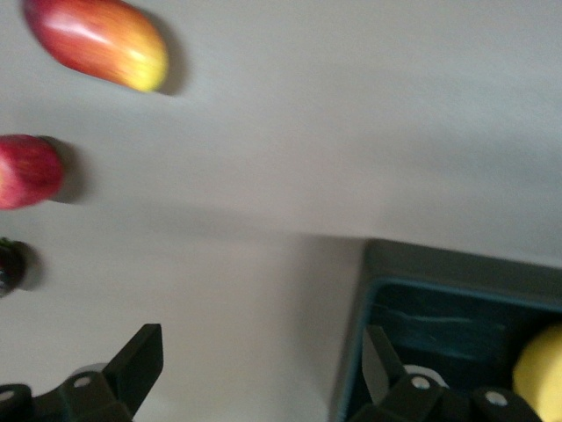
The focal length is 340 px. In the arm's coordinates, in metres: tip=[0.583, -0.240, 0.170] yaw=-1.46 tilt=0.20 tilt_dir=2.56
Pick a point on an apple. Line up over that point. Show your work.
Apple: at (32, 171)
Spot straight below the gripper: (296, 234)
Gap right in the image ≈ -0.231 m
Gap up in the image ≈ 0.069 m
Image right, in the arm's axes = (cos(yaw), sin(yaw)) = (cos(-1.46), sin(-1.46)) = (0.111, -0.994)
Image up, in the arm's axes = (-sin(yaw), cos(yaw)) = (0.994, 0.111)
Move = gap right × image right + gap up × image up = -0.231 × (0.111, -0.994) + 0.069 × (0.994, 0.111) = (0.043, 0.237) m
New position = tip + move = (0.583, -0.240) + (0.043, 0.237) = (0.626, -0.003) m
Length of the move = √(0.043² + 0.237²) = 0.241 m
Lined up already (within 0.02 m)? 0.241 ≥ 0.02, so no
